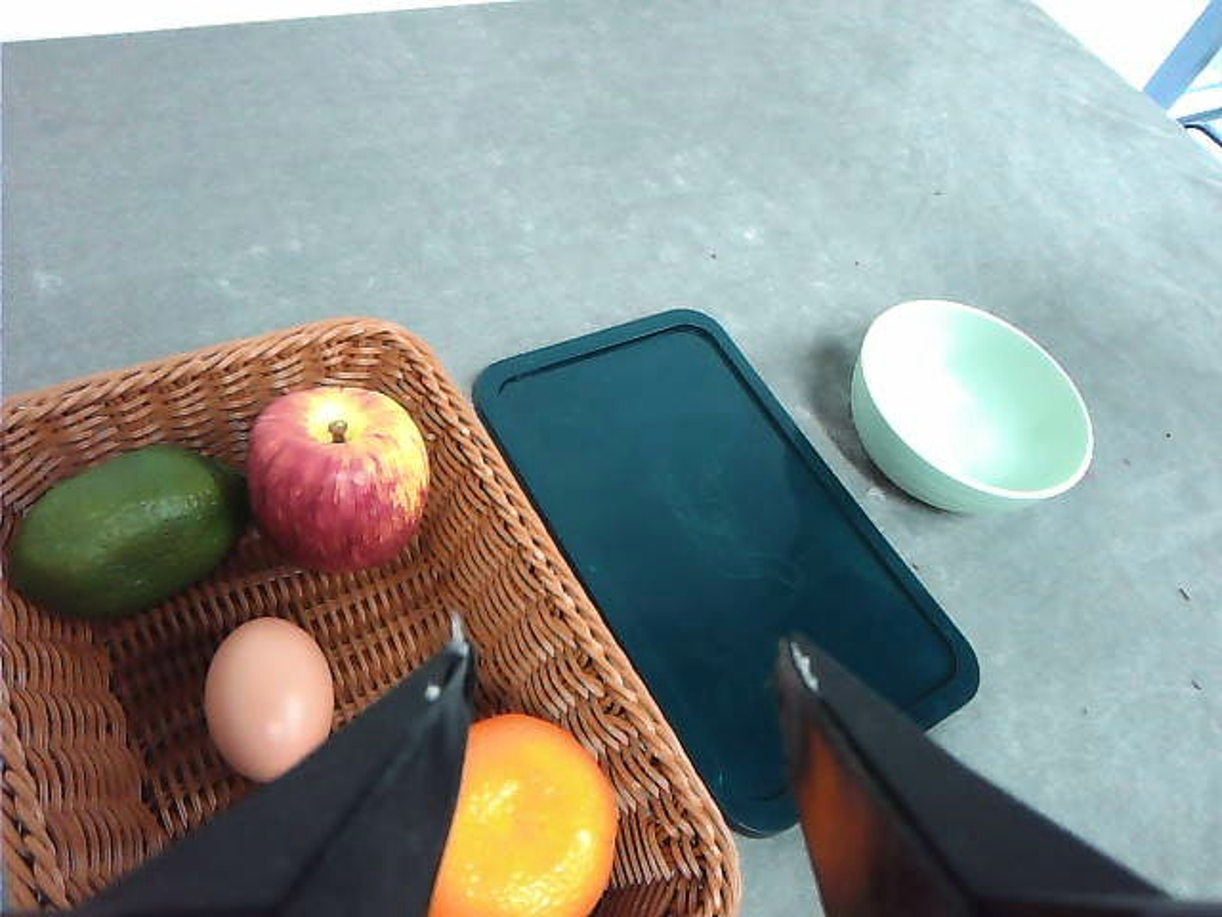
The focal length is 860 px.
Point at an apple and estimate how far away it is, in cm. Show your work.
Location: (338, 476)
Opposite edges: (338, 386), (338, 572)
Size in pixels = 572 - 386 = 186 px
Physical size ≈ 7.6 cm
Distance = focal length · physical size / size in pixels = 860 · 7.6 / 186 = 35.1 cm
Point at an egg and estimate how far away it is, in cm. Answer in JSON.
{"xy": [270, 698], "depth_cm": 30.6}
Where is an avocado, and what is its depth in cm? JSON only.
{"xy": [126, 530], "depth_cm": 31.7}
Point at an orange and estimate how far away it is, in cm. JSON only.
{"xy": [526, 820], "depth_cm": 28.6}
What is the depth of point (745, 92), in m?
0.71
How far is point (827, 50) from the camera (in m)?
0.79
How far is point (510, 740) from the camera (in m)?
0.30
